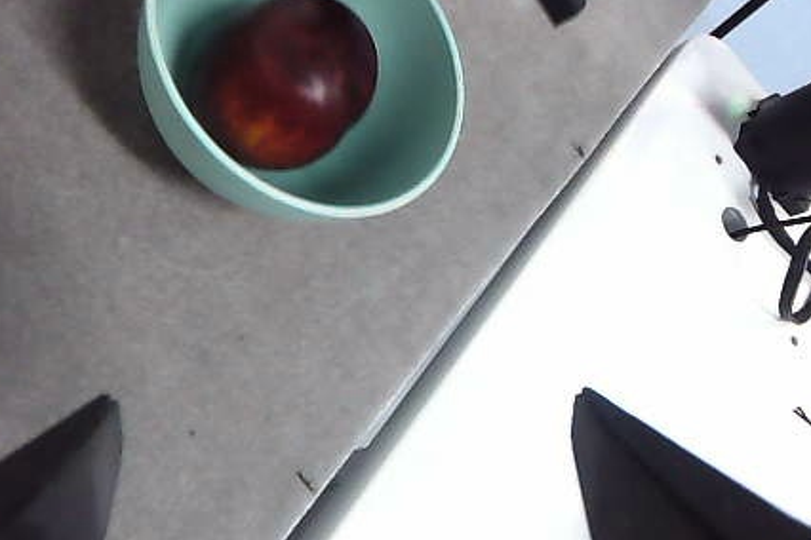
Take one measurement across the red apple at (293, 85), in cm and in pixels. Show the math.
True size: about 5.3 cm
Endpoints: (234, 27), (342, 134)
Apparent size = sqrt((342 - 234)^2 + (134 - 27)^2) = 152 px
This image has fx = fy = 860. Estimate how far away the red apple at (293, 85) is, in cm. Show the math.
Distance from the camera = focal length * true size / apparent size = 860 * 5.3 / 152 = 30.0 cm
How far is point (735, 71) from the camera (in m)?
0.52
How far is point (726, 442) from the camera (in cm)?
42.3
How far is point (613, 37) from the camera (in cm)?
47.0
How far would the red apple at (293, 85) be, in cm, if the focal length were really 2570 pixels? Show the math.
Distance from the camera = focal length * true size / apparent size = 2570 * 5.3 / 152 = 89.6 cm
